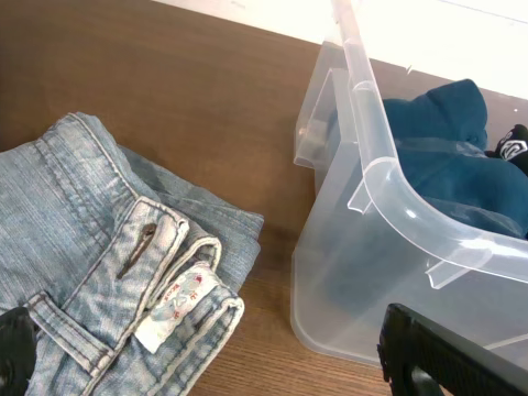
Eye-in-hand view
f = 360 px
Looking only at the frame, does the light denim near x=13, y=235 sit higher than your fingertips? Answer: yes
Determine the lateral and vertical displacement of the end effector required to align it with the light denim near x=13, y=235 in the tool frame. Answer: left 105 mm and down 29 mm
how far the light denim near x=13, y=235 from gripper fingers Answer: 142 mm
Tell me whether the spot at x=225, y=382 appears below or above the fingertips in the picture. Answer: below
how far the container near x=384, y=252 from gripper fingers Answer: 91 mm
